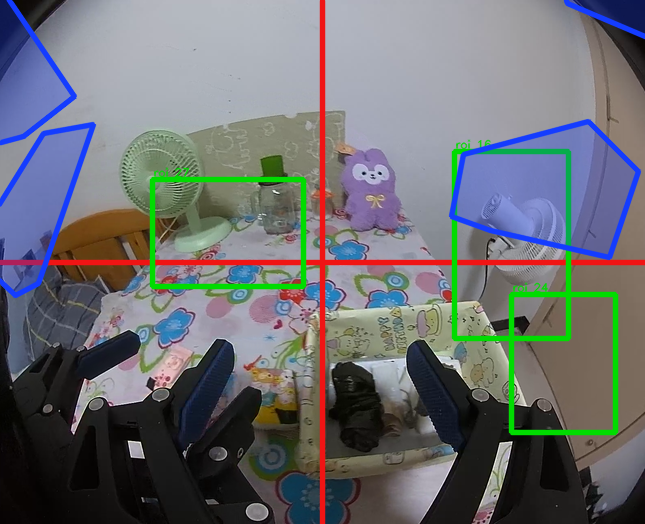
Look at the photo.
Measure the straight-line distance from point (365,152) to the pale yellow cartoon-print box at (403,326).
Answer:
51.1 centimeters
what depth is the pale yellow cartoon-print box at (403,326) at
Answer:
25.7 centimeters
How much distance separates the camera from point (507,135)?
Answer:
56.0 centimeters
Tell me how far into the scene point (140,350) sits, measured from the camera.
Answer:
32.6 centimeters
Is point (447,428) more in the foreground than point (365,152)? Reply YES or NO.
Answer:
YES
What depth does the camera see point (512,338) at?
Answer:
106.5 centimeters
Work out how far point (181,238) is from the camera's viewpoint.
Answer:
60.4 centimeters
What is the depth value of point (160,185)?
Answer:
43.4 centimeters
